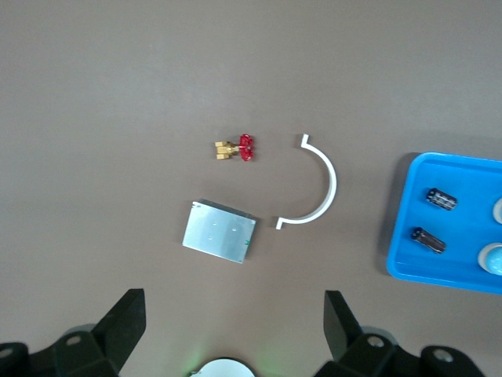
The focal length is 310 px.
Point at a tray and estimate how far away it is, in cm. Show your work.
Pixel: (467, 227)
Opposite edges: (443, 285), (461, 157)
Size in the image = sqrt((461 - 443)^2 + (285 - 157)^2) = 129 px
True size: about 26.3 cm
Distance from the camera = focal length * true size / size in the image = 310 * 26.3 / 129 = 63.2 cm
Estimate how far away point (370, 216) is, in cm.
62.8
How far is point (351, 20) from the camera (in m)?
0.557
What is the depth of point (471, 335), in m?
0.668
